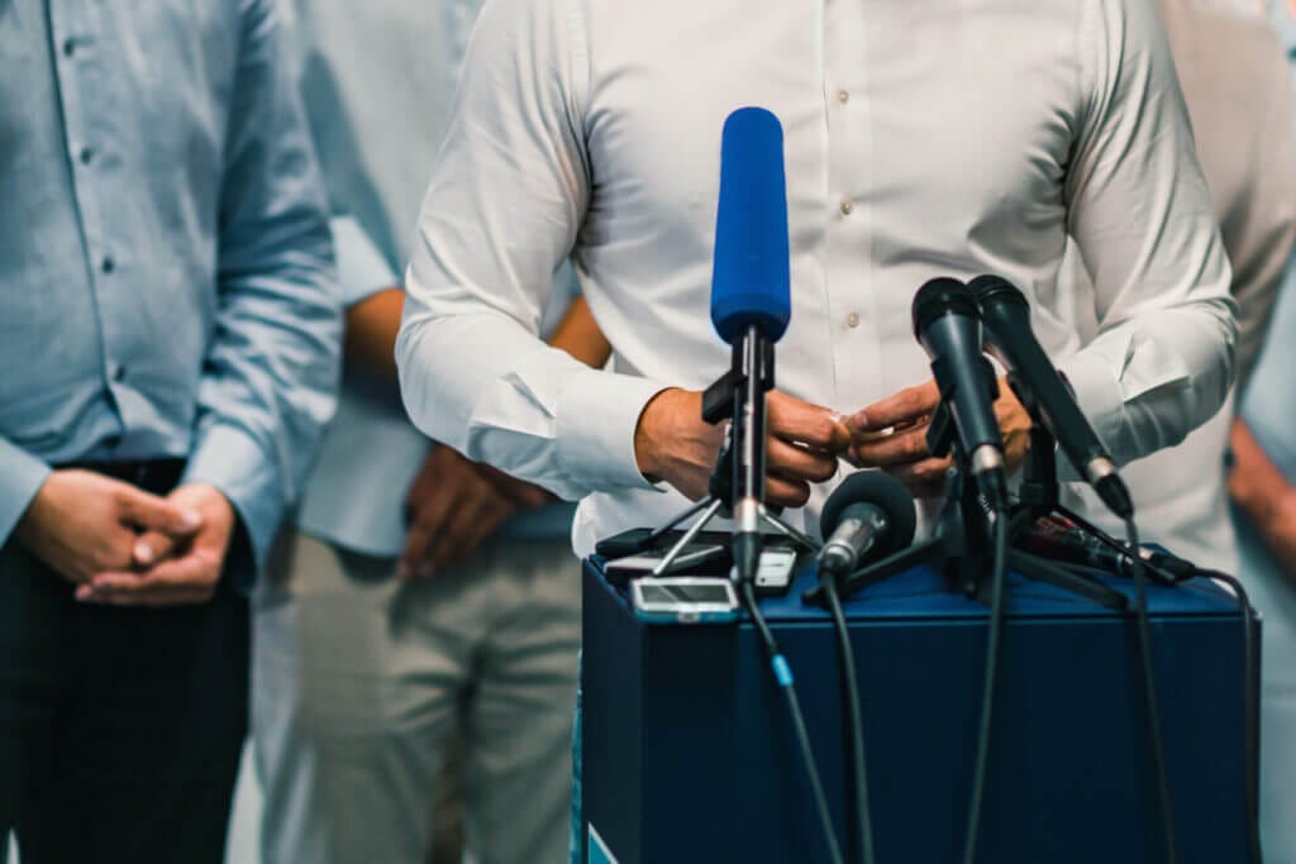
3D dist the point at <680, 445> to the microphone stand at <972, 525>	35 cm.
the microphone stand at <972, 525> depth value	150 cm.
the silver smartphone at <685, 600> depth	139 cm.
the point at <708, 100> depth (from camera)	204 cm.
